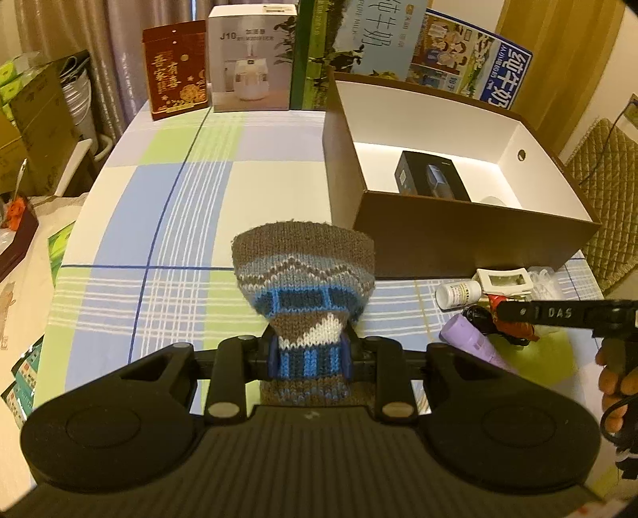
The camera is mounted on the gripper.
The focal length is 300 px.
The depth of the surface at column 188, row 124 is 43.6cm.
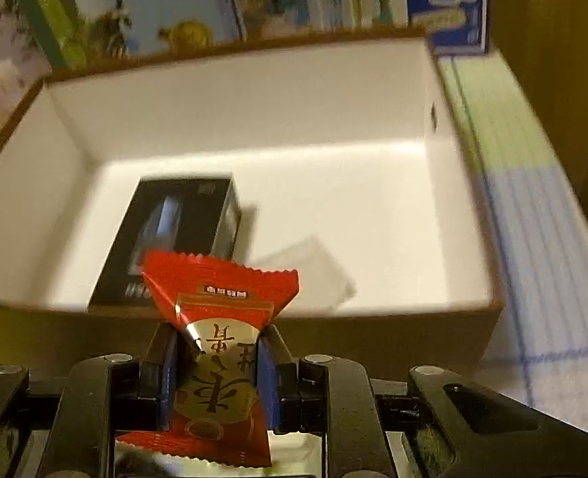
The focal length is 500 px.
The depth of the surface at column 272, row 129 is 44.7cm.
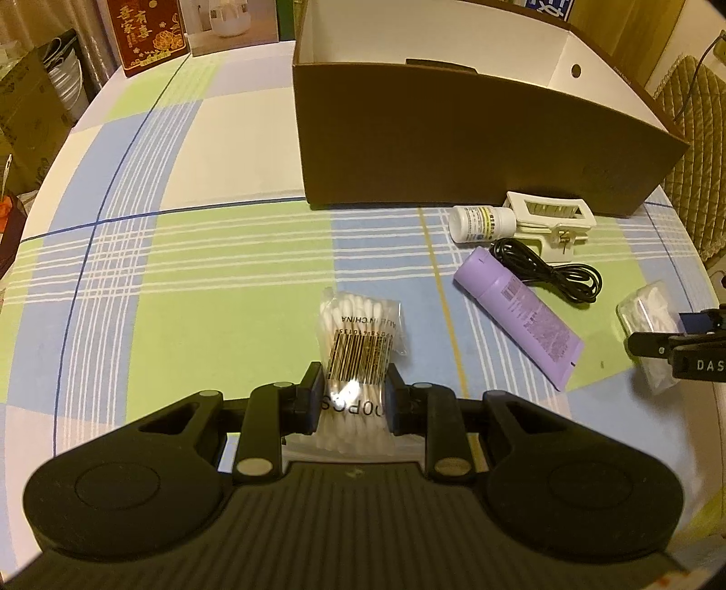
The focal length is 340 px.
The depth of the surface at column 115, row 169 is 27.2cm.
